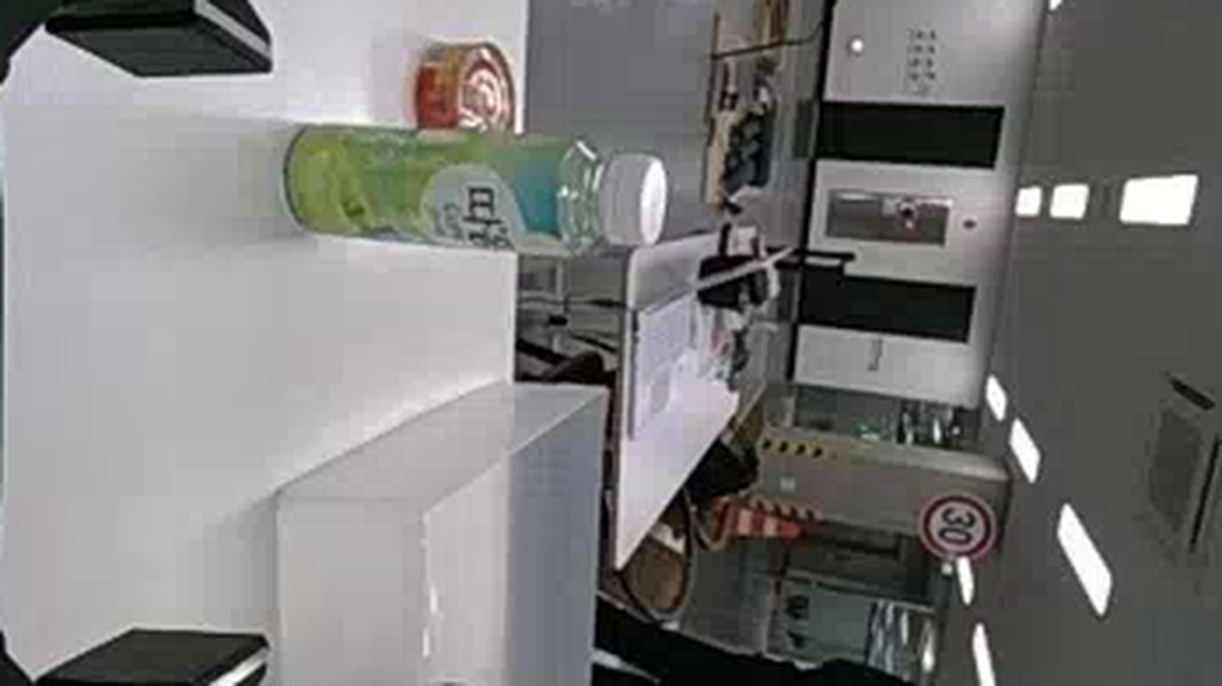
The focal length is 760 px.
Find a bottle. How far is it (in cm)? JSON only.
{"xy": [526, 194], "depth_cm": 32.4}
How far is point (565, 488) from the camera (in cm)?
62.7
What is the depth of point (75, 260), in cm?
27.4
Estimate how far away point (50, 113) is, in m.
0.26
